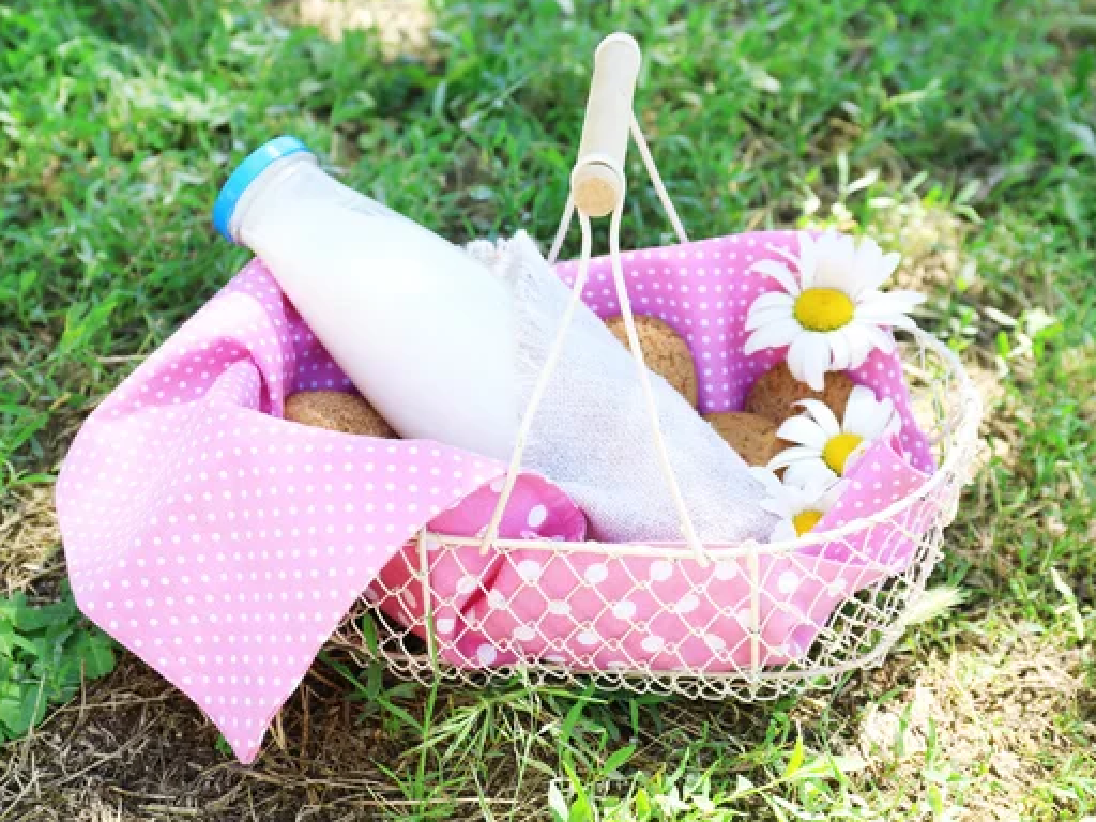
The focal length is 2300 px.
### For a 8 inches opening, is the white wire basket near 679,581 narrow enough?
no

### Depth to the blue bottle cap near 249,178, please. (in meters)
approximately 1.001 meters

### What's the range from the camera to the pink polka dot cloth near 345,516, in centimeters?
approximately 89.5 centimeters

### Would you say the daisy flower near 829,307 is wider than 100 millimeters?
no

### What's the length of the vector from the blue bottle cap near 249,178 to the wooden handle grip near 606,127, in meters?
approximately 0.207 meters

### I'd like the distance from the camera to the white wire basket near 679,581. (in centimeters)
approximately 91.9 centimeters

